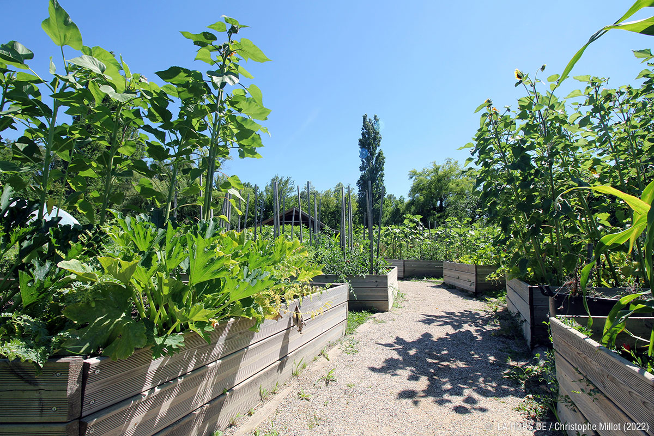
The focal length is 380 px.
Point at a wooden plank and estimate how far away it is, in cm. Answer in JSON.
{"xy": [189, 356], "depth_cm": 271.9}
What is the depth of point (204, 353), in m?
2.846
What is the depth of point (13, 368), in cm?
205.2
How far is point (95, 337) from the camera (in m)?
2.234
